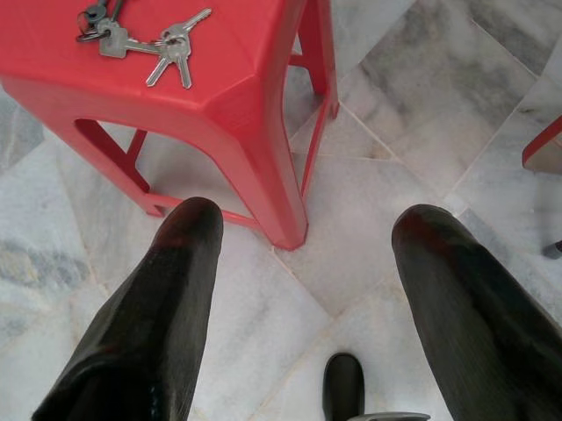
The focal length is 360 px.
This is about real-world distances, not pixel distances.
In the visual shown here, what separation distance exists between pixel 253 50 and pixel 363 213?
0.46 metres

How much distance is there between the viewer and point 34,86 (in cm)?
30.1

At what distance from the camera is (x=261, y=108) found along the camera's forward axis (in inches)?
11.45

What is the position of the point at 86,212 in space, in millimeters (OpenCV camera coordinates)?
(-401, 3, 734)

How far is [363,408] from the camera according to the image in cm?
57.5

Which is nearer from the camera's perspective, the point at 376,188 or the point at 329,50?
the point at 329,50

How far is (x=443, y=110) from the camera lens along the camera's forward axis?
71.4cm

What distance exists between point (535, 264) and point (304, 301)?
0.42 meters

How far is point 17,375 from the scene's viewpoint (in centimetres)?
67.4

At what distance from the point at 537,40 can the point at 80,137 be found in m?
0.87

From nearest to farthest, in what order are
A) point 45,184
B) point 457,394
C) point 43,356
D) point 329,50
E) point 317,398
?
point 457,394 < point 329,50 < point 317,398 < point 43,356 < point 45,184

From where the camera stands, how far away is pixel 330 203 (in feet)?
2.26

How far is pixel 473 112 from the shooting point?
2.320ft

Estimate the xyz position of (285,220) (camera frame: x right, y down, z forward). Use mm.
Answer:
(7, 13, 512)

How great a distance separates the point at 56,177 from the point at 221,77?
657mm

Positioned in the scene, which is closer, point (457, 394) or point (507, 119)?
point (457, 394)

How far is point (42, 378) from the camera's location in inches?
26.32

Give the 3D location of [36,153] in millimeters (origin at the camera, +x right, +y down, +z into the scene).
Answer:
(-536, -126, 780)

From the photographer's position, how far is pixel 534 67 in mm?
718

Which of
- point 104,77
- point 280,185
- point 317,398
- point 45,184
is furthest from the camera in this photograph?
point 45,184

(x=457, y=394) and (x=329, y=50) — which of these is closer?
(x=457, y=394)

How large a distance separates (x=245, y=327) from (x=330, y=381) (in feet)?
0.57

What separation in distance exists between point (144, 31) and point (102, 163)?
0.25 meters
